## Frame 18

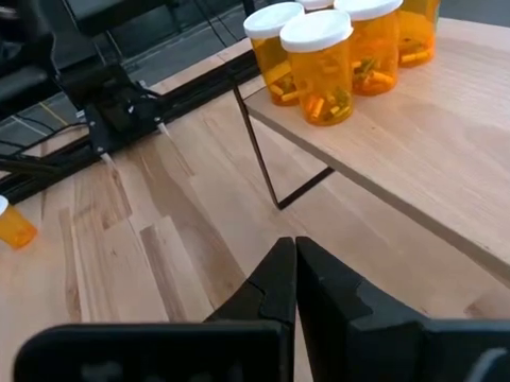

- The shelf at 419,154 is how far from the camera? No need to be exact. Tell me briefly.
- 20 centimeters, roughly.
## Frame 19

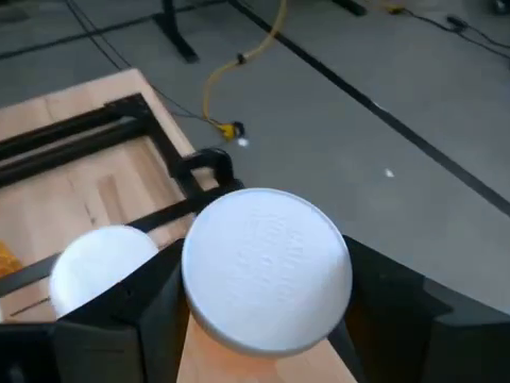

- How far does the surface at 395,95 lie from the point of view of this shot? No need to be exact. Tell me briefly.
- Roughly 196 centimeters.
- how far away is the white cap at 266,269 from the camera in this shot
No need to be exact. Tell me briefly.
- Maybe 9 centimeters.
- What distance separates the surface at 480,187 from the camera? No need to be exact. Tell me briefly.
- Looks like 156 centimeters.
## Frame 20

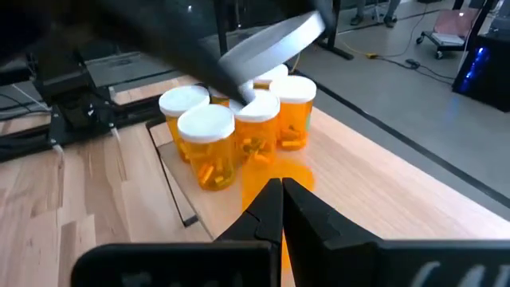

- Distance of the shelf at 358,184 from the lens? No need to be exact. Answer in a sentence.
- The depth is 23 centimeters.
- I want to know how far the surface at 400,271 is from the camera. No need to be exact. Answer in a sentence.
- Its depth is about 4 centimeters.
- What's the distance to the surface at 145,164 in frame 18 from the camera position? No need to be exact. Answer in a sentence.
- It's about 55 centimeters away.
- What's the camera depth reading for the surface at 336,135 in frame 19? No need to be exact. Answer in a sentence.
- The surface at 336,135 in frame 19 sits about 175 centimeters away.
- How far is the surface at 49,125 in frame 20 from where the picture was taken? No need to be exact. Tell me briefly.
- Maybe 53 centimeters.
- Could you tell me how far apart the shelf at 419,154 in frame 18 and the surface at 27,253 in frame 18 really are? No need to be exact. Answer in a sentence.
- I get 51 centimeters.
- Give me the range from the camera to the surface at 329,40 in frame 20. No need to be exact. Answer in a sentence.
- Its depth is about 308 centimeters.
